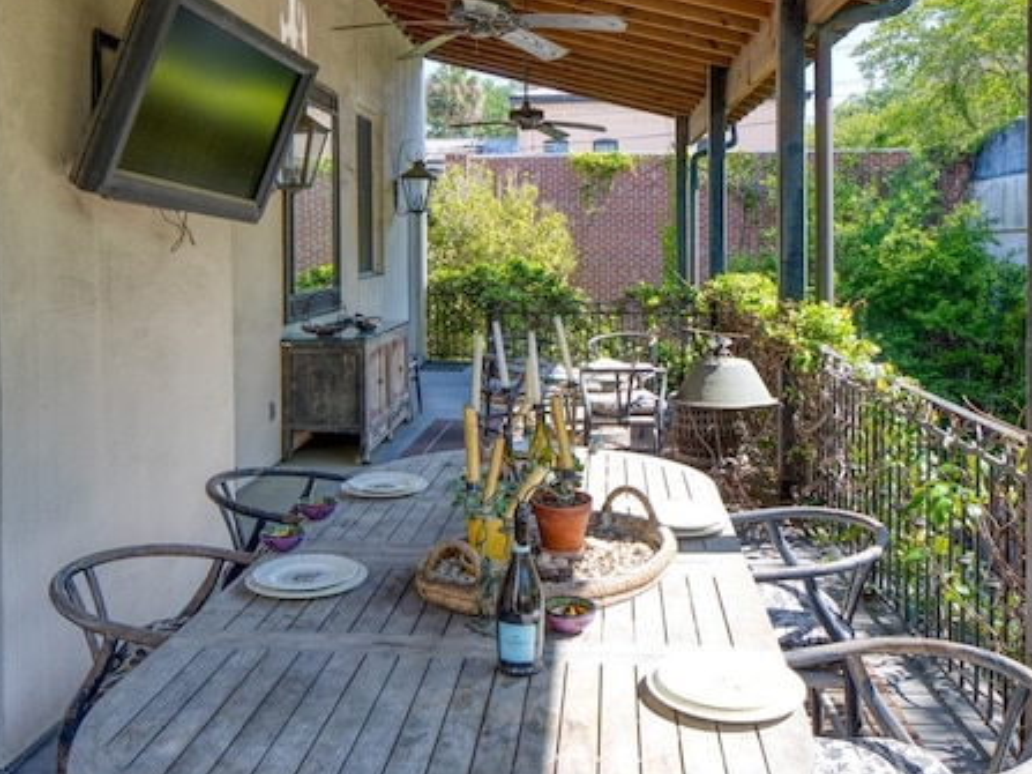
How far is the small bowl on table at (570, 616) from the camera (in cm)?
197.5
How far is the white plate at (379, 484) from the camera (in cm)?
316.2
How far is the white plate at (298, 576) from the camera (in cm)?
220.9
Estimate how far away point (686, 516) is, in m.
2.73
